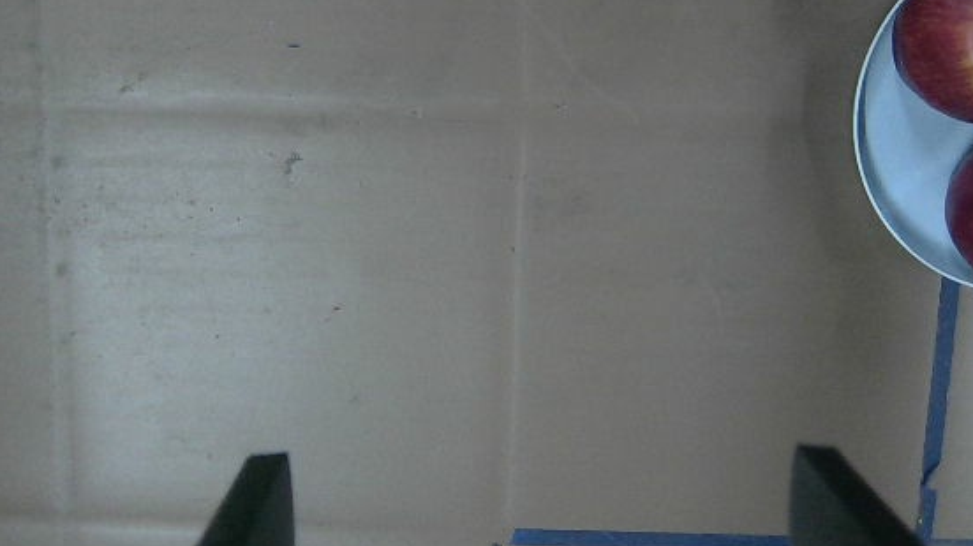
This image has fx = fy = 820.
Question: Is the plate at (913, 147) left or right of the gripper, and by how much? Round it. Answer in a sentence.
Answer: That's 21 cm right.

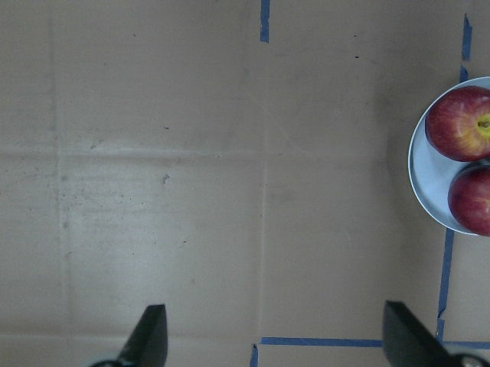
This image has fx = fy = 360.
Question: Is the plate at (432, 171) left or right of the gripper, and by how much? Round it. Answer in a sentence.
Answer: That's 21 cm right.

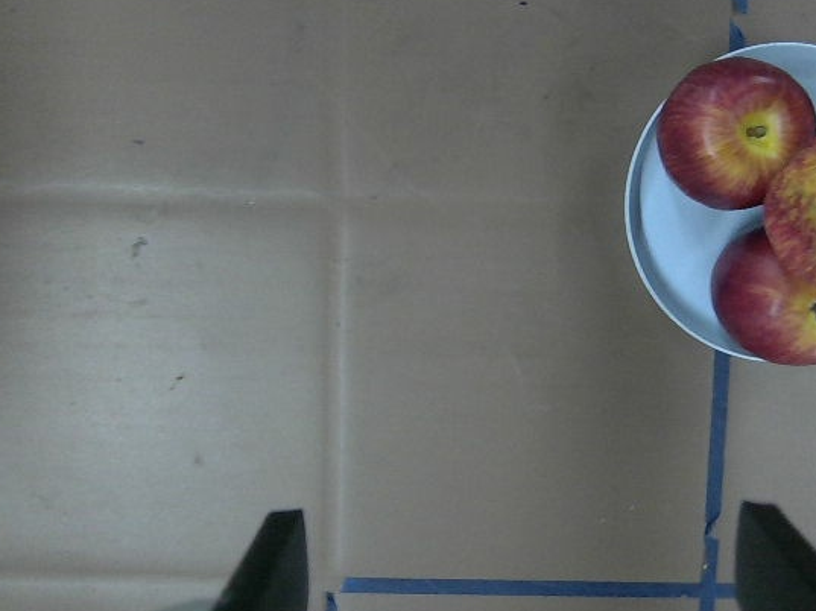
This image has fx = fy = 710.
Question: Is the plate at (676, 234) left or right of the gripper, and by how much? Round it. Answer in a sentence.
Answer: That's 11 cm right.

